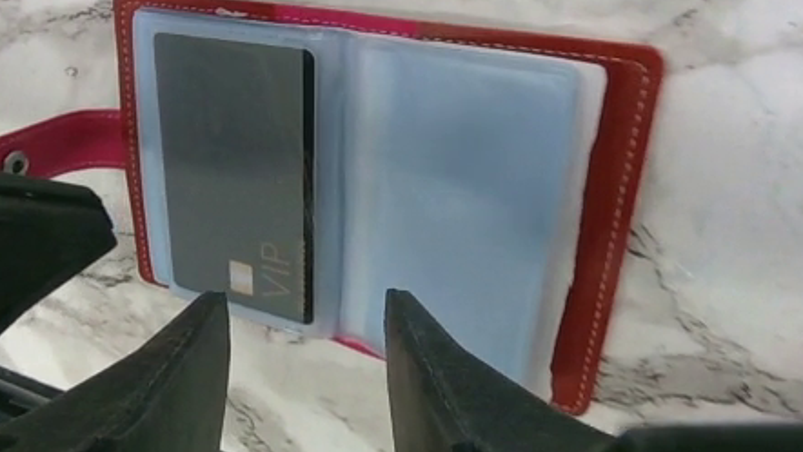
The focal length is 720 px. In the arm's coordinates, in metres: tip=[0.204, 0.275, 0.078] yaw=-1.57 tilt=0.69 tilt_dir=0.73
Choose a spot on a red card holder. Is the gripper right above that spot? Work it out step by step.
Red card holder: pixel (80, 140)
Where the gripper would land: (407, 218)
Error right in the picture ≈ -0.112 m
Error up in the picture ≈ 0.011 m
Picture right, in the arm's axes = (cos(yaw), sin(yaw)) = (cos(-1.57), sin(-1.57)) = (0.001, -1.000)
Picture up, in the arm's axes = (-sin(yaw), cos(yaw)) = (1.000, 0.001)
Move = error right · picture right + error up · picture up = -0.112 · (0.001, -1.000) + 0.011 · (1.000, 0.001) = (0.011, 0.112) m
New position = tip + move = (0.204, 0.275) + (0.011, 0.112) = (0.215, 0.387) m
Length of the move = √(0.011² + 0.112²) = 0.113 m
Lined up (within 0.02 m)? 0.113 ≥ 0.02, so no
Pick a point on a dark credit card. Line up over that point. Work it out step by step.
Dark credit card: pixel (233, 98)
Where the gripper would land: (407, 218)
Error right in the picture ≈ -0.053 m
Error up in the picture ≈ 0.029 m
Picture right, in the arm's axes = (cos(yaw), sin(yaw)) = (cos(-1.57), sin(-1.57)) = (0.001, -1.000)
Picture up, in the arm's axes = (-sin(yaw), cos(yaw)) = (1.000, 0.001)
Move = error right · picture right + error up · picture up = -0.053 · (0.001, -1.000) + 0.029 · (1.000, 0.001) = (0.029, 0.053) m
New position = tip + move = (0.204, 0.275) + (0.029, 0.053) = (0.233, 0.328) m
Length of the move = √(0.029² + 0.053²) = 0.060 m
Lined up already (within 0.02 m)? 0.060 ≥ 0.02, so no
